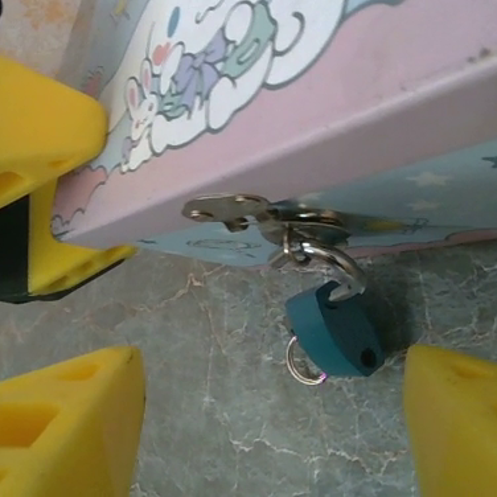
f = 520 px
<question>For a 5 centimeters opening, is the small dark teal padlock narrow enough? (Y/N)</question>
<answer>Y</answer>
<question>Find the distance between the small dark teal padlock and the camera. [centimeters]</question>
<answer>From where the picture was taken, the small dark teal padlock is about 12.8 centimeters away.</answer>
